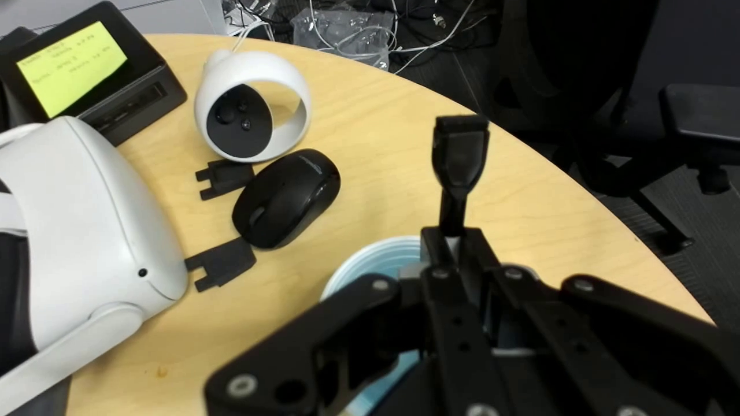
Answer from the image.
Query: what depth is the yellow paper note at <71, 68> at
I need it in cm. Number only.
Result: 35.9
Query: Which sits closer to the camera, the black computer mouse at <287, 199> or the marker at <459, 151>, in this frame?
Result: marker
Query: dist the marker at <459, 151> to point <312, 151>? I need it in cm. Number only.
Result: 22.8
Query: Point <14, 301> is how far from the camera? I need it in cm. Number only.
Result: 24.2
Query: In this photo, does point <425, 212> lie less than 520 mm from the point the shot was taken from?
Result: Yes.
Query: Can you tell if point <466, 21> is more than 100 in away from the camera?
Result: No.
